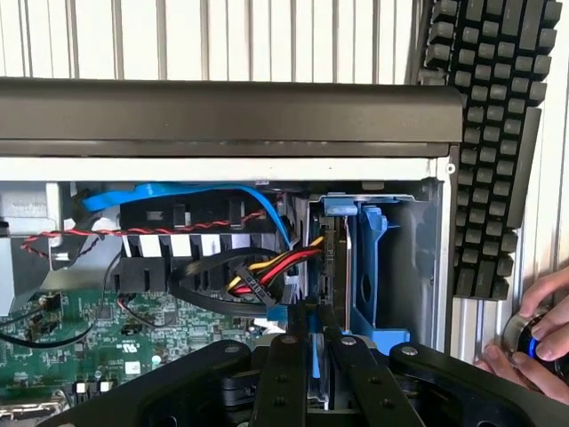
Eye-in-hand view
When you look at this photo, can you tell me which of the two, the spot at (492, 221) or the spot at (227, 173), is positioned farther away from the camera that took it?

spot at (492, 221)

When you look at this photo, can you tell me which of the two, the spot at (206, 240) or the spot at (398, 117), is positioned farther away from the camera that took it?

spot at (206, 240)

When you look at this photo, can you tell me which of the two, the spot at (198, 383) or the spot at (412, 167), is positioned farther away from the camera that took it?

spot at (412, 167)

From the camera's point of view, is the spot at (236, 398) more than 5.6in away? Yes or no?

no

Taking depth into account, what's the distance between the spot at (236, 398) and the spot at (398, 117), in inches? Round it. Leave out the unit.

6

